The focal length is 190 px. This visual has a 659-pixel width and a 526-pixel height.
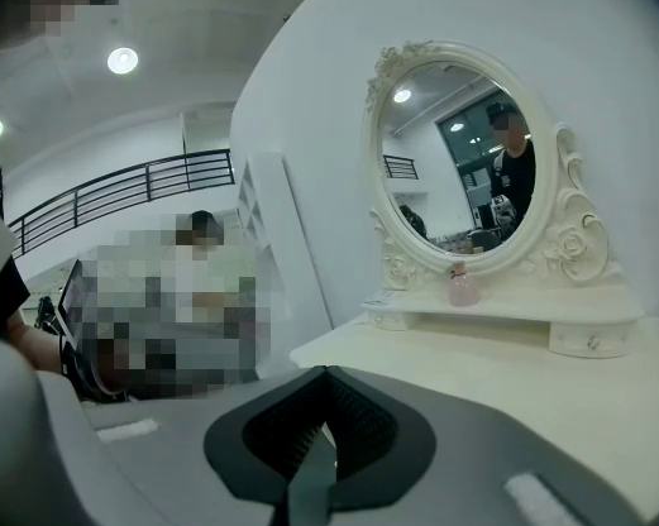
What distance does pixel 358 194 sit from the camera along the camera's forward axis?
774 millimetres

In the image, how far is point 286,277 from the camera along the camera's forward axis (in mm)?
1216

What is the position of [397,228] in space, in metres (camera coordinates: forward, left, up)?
(0.605, -0.224, 0.116)

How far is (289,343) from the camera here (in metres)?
1.16

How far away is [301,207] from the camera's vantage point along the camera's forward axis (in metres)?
1.26

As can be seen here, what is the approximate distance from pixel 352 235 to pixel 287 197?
2.129ft

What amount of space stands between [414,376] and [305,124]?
122.5cm

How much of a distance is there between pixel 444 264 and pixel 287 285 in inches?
37.16

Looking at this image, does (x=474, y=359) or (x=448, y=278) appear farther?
(x=448, y=278)

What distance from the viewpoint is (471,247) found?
17.98 inches

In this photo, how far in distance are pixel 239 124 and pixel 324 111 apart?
219.5cm

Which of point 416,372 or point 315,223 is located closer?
point 416,372

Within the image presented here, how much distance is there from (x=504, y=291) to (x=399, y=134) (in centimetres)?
55.3

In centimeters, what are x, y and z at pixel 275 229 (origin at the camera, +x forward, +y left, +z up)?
(122.1, 35.5, 22.1)

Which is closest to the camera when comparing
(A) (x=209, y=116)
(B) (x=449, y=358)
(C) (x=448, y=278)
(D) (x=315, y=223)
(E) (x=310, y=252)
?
(B) (x=449, y=358)

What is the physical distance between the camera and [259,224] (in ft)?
4.24

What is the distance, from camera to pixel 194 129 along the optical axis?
321.5cm

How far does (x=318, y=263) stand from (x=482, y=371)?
107.8 centimetres

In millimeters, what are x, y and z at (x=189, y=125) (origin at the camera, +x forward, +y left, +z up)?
(3169, 3055, 3053)

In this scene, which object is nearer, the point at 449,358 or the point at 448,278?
the point at 449,358

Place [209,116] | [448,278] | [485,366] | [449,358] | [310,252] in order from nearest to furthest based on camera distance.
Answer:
[485,366] < [449,358] < [448,278] < [310,252] < [209,116]

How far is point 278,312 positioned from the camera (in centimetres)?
125.0

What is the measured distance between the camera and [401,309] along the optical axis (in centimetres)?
52.3
